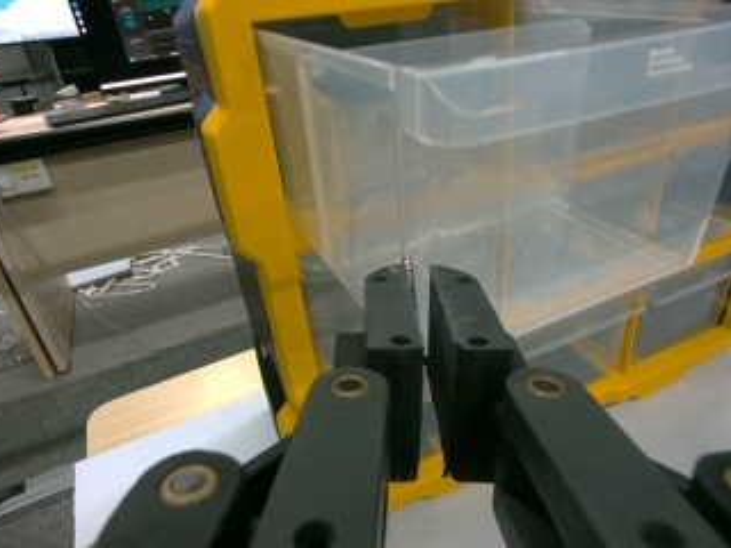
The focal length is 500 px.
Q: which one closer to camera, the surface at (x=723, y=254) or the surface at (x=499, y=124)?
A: the surface at (x=499, y=124)
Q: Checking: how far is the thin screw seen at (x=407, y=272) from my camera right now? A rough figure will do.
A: around 117 mm
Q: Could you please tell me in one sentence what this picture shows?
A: A black two-fingered gripper is in front of a yellow-framed storage cabinet with a clear plastic drawer pulled open.
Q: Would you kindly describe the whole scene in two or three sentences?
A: A black gripper reaches towards a storage unit with a yellow frame and clear plastic drawers, one of which is open. Behind it on the left is a desk with a keyboard and screens. Pale cables lie on the grey floor beneath the desk.
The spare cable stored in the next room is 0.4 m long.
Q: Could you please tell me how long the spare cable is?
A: The spare cable is 0.4 m long.
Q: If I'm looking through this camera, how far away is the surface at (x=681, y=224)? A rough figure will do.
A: around 161 mm
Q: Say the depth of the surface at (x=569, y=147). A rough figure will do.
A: around 134 mm
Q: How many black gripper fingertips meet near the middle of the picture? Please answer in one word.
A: Two
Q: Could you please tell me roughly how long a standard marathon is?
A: About 42.2 kilometres
